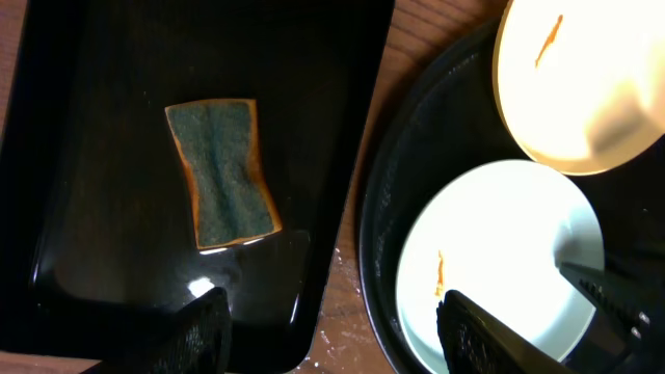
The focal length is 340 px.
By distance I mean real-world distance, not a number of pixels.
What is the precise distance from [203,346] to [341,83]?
0.201 m

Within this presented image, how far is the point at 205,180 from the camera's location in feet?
0.669

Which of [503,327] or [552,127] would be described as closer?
[503,327]

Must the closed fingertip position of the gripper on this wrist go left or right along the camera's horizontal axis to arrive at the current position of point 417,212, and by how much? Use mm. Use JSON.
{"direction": "right", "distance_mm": 64}

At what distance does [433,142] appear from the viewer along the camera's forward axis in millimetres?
259

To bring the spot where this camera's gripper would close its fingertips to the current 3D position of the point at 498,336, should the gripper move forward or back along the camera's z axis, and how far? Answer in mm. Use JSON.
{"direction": "back", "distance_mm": 29}

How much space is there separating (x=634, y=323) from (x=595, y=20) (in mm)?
227

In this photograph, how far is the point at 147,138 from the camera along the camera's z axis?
0.218m

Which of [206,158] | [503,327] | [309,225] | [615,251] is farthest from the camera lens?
[615,251]

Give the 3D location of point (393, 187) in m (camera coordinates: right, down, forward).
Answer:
(0.044, 0.000, 0.254)

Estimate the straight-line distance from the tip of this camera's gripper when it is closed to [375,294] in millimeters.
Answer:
169

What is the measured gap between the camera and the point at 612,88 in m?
0.273

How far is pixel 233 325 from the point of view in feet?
0.788

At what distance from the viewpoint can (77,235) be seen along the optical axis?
21.5 cm

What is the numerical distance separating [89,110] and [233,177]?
0.102 meters

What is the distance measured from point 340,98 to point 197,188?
115 millimetres

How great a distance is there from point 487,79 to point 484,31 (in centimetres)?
3.5

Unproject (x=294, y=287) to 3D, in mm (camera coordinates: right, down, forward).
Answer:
(-30, 73, 247)

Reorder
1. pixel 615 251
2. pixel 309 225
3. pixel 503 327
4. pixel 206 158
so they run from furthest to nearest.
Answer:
pixel 615 251 > pixel 309 225 > pixel 206 158 > pixel 503 327

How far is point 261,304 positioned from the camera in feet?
0.798

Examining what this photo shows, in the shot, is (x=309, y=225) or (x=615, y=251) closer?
(x=309, y=225)

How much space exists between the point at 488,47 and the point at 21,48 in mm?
295

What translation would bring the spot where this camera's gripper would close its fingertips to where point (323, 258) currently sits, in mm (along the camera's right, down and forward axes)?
(-7, 15, 137)

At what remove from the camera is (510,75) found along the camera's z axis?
24.6cm

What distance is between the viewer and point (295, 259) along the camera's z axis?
24.5cm

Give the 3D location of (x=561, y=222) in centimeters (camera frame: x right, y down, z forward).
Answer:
(18.8, 2.9, 27.8)

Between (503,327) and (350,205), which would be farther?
(350,205)
